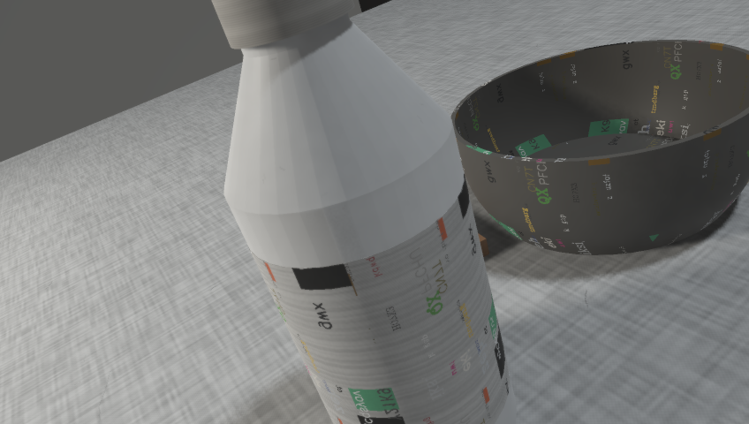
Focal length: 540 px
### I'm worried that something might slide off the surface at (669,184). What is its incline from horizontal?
about 85°

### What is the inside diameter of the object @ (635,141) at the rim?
about 5.1 inches

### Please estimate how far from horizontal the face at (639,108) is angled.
about 71°

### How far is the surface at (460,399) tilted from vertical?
about 0°

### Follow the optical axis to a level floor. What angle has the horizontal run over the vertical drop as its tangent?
about 62°

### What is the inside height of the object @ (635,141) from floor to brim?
about 1.9 inches

